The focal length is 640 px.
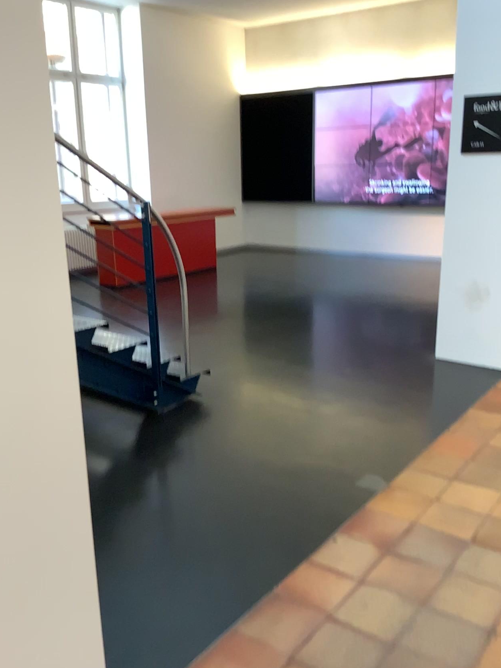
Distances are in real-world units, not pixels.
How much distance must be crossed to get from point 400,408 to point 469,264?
4.61ft

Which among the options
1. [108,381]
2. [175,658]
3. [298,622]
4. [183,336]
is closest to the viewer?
[175,658]

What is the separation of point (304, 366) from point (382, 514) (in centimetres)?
210

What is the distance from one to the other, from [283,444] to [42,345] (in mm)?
2373

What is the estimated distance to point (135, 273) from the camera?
3660 mm

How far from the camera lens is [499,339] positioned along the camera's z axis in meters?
4.82

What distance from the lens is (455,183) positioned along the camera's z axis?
15.6 ft

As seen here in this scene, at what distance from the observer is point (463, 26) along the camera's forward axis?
4469 mm

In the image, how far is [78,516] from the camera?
1605mm

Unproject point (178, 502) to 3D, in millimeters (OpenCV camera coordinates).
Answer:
(-341, 792, 3033)

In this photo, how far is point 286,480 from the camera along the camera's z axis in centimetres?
322

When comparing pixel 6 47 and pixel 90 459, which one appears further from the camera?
pixel 90 459

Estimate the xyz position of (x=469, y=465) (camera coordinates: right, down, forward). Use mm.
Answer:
(1156, 695, 3371)

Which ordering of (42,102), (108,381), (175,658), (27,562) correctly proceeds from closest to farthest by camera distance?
(42,102) → (27,562) → (175,658) → (108,381)

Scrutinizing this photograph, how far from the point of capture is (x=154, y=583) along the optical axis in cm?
246

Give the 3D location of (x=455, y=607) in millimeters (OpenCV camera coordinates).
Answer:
(730, 977, 2289)

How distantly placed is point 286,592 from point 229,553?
0.34 m

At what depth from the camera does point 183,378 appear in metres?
4.18

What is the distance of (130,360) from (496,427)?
225 cm

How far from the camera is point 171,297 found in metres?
4.19

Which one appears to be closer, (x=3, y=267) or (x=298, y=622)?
(x=3, y=267)

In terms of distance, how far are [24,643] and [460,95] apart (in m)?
4.43

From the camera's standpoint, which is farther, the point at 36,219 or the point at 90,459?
the point at 90,459
